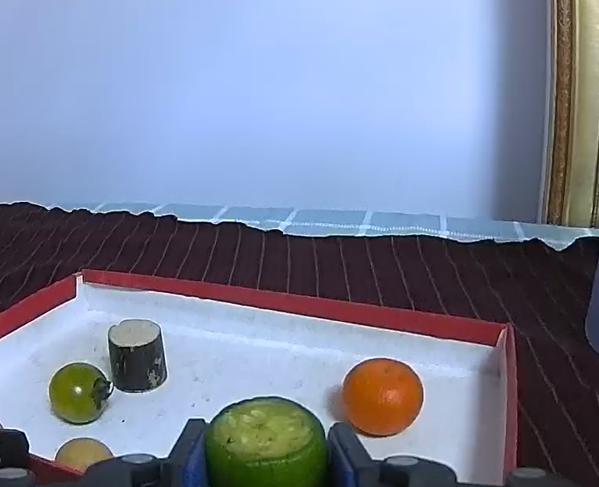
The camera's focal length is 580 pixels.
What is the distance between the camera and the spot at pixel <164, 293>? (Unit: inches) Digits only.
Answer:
15.8
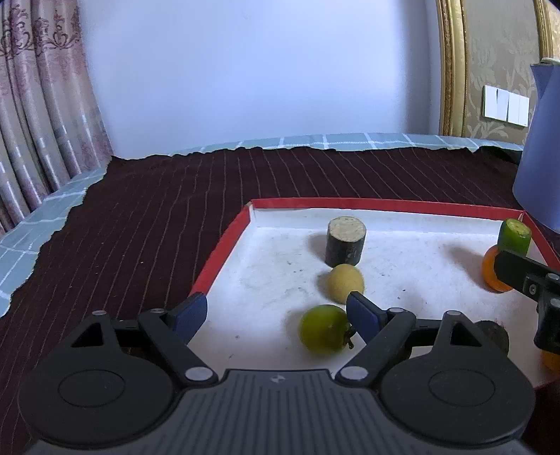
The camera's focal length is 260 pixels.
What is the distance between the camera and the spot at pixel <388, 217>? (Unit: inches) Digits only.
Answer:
9.5
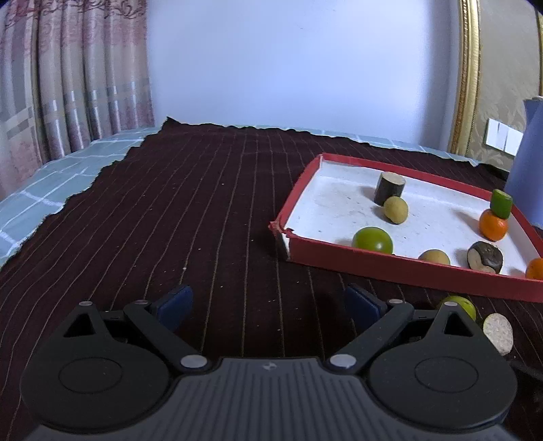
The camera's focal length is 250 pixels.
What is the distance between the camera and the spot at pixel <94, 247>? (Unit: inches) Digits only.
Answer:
8.2
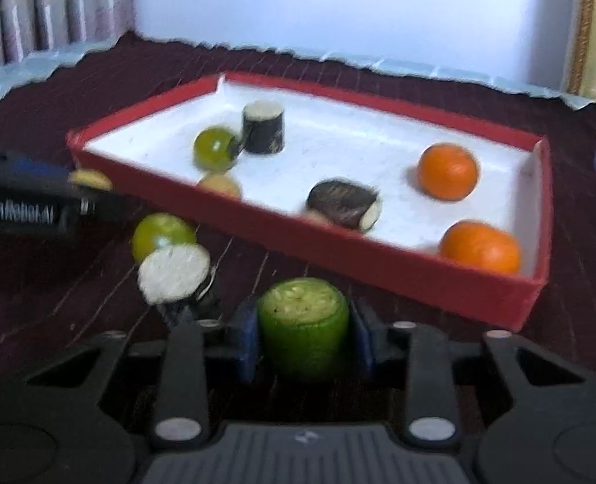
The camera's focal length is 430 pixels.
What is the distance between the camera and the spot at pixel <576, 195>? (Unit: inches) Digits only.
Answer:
11.3
